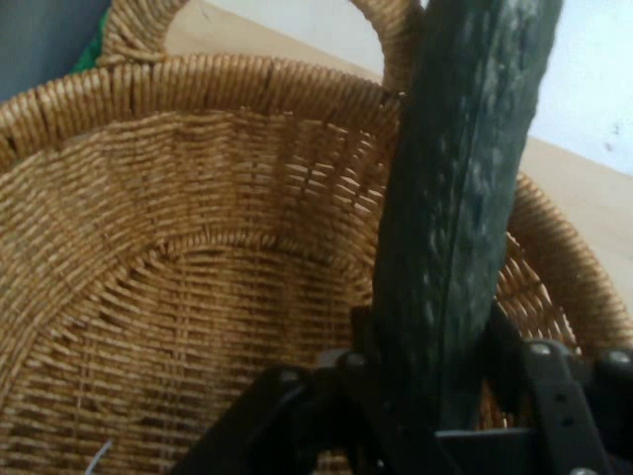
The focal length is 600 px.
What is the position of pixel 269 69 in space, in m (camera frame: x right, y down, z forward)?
(-0.017, -0.059, 0.210)

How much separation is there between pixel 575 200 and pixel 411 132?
0.647ft

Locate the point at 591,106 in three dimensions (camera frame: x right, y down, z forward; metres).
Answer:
(0.156, -0.074, 0.344)

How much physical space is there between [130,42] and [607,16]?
11.90 inches

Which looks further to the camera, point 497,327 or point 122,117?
point 122,117

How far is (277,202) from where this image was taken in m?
0.26

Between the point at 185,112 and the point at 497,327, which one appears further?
the point at 185,112

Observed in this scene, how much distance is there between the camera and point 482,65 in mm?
140

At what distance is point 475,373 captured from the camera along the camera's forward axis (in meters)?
0.15

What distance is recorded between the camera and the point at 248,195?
0.838ft

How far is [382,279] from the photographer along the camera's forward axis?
0.16 meters

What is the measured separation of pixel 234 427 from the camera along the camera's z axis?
113mm

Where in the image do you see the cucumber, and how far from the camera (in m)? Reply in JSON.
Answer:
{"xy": [464, 199], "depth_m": 0.145}

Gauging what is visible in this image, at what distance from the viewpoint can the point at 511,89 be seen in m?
0.14

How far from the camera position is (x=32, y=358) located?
23.5 centimetres

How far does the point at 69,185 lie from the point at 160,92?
0.05 meters

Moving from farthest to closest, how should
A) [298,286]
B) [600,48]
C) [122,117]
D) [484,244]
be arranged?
[600,48] → [298,286] → [122,117] → [484,244]

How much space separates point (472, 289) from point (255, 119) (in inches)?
4.53
